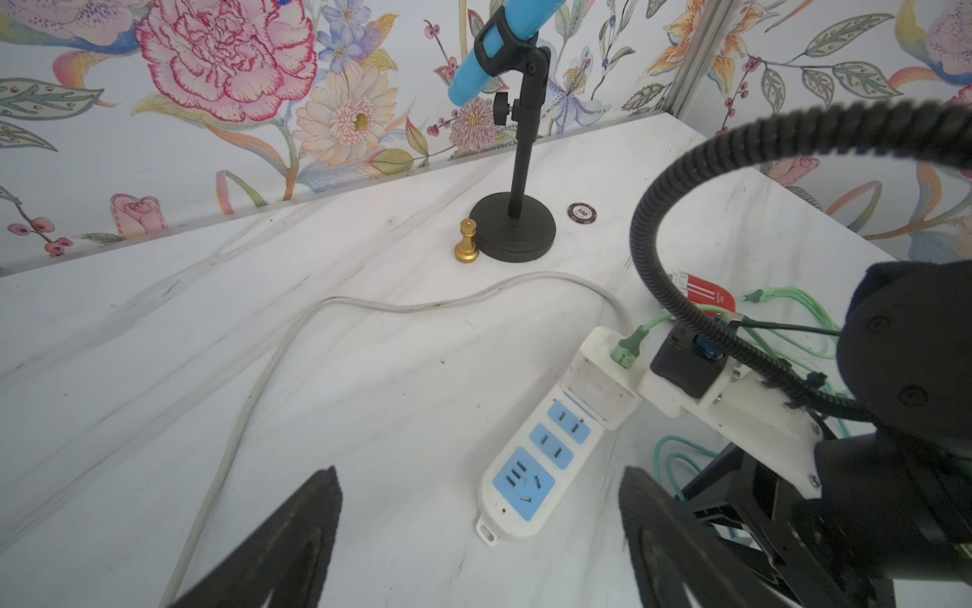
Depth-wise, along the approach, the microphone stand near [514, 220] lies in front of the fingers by thirty-five centimetres.
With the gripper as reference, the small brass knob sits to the left.
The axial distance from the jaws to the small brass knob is thirty-one centimetres.
